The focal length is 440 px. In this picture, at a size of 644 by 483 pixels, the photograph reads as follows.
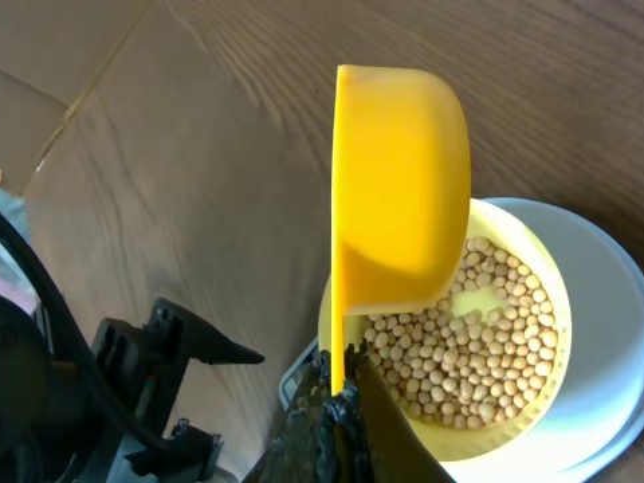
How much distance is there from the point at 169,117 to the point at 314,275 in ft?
1.175

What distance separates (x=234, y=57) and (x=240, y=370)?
0.374m

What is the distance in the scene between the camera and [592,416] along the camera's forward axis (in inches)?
7.37

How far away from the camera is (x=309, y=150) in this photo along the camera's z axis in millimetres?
400

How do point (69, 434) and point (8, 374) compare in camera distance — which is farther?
point (69, 434)

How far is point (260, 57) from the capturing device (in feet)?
1.622

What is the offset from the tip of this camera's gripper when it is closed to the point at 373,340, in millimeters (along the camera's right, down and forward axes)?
(27, 19, 142)

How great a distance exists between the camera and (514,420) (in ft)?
0.612

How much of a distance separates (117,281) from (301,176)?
29.2 centimetres

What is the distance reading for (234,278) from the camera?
41.0 cm

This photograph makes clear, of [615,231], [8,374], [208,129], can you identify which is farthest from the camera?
[208,129]

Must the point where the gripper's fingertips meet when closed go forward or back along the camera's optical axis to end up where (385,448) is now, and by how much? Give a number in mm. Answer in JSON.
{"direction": "back", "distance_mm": 35}

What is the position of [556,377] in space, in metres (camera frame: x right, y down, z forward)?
(0.088, 0.051, 0.161)

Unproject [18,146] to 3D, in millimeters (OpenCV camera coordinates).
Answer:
(-566, -176, 810)

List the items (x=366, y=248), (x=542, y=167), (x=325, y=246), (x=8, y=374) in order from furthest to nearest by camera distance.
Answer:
(x=325, y=246) → (x=542, y=167) → (x=8, y=374) → (x=366, y=248)

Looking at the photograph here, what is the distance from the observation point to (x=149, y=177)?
565mm

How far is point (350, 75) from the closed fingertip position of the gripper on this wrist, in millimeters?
73

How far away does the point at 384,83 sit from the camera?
9.8 cm

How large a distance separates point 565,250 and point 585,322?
0.036 meters

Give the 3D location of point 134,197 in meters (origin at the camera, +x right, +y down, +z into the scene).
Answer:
(-0.245, -0.057, 0.571)

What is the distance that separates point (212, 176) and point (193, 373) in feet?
0.684

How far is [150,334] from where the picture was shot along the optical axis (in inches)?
10.00

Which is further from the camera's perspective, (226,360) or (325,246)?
(325,246)

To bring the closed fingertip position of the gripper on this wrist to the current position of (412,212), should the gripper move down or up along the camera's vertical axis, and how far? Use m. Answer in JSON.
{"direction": "up", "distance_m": 0.040}

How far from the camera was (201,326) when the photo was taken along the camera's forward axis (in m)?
0.244

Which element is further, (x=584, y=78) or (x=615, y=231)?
(x=584, y=78)

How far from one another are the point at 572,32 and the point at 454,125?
0.847ft
